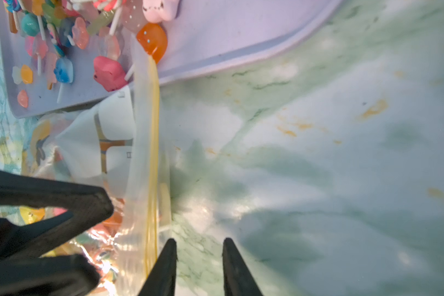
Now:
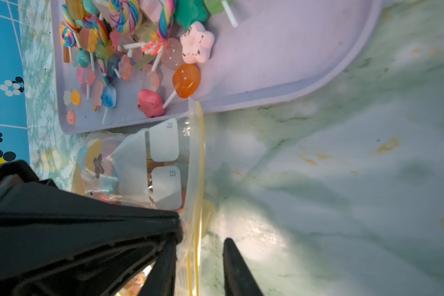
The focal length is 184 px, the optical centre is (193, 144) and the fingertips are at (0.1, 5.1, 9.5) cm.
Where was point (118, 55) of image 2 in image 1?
[71, 19]
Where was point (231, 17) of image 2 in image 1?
out of view
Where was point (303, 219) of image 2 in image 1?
[282, 197]
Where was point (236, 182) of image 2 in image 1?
[209, 162]
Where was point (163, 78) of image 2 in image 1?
[125, 44]
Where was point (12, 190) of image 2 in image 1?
out of view
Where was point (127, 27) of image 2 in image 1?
out of view
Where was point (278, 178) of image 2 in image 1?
[255, 154]
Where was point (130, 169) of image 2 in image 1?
[80, 152]
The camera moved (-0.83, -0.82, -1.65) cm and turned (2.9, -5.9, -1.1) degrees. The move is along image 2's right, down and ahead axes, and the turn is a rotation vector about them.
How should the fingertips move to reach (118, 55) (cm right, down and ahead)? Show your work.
In image 1: (71, 19)
Lens distortion: small
Corrected for the turn = (71, 19) rotated by (-2.9, 5.9, 1.1) degrees = (102, 37)
Shift in y = 37 - 55 = -18 px
Pixels from centre = 37 - 144 = -107 px
Depth = (focal length * move down - pixels from centre * move ahead) / shift = (184 * (-0.82) - (-107) * (-1.65)) / (-18) = (-150.88 - 176.55) / (-18) = -327.43 / (-18) = 18.2 cm
Right of the camera: about -7.6 cm
Down from the camera: about -8.2 cm
From the fingertips = (right, down, depth) - fingertips = (-7.6, -8.2, 18.2) - (0.1, 5.1, 9.5) = (-7.7, -13.3, 8.7) cm
If I closed now, would that point be between the fingertips? no
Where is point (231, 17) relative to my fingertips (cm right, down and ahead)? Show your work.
In image 1: out of view, so can't triangulate
Depth: about 10.5 cm
Right of the camera: about 2.1 cm
Down from the camera: about -6.8 cm
From the fingertips = (right, down, depth) - fingertips = (2.1, -6.8, 10.5) - (0.1, 5.1, 9.5) = (2.0, -11.9, 1.0) cm
If I closed now, would that point be between the fingertips? no
